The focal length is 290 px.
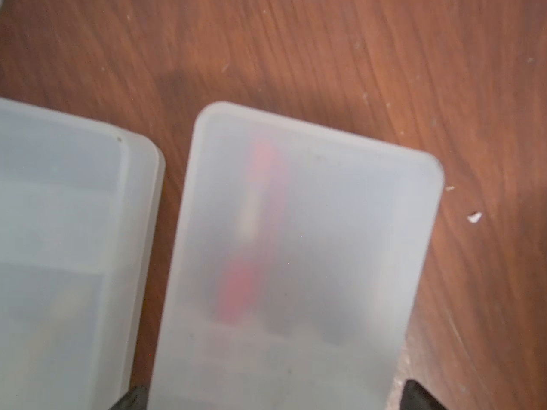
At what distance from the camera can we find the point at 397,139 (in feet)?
0.344

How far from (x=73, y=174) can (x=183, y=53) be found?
0.051 m

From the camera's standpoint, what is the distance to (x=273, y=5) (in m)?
0.103

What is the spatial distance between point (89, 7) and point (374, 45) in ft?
0.313

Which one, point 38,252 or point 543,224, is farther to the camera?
point 543,224

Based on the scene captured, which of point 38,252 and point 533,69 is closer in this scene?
point 38,252

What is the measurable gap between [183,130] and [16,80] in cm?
5.6

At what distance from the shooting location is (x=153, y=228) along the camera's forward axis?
100 millimetres

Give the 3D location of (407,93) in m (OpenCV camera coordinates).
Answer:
(0.048, -0.036, 0.105)

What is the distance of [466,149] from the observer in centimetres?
10.5

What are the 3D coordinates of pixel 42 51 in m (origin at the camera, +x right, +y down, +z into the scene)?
(-0.075, -0.047, 0.100)

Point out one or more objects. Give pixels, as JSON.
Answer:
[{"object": "frosted white pencil case", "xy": [300, 252]}]

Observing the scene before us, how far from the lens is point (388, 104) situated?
10.5cm

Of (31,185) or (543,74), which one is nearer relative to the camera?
(31,185)

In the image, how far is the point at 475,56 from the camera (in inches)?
4.14

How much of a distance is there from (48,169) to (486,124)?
5.60 inches

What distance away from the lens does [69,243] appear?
0.273 ft

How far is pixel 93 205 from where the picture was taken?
8.3cm
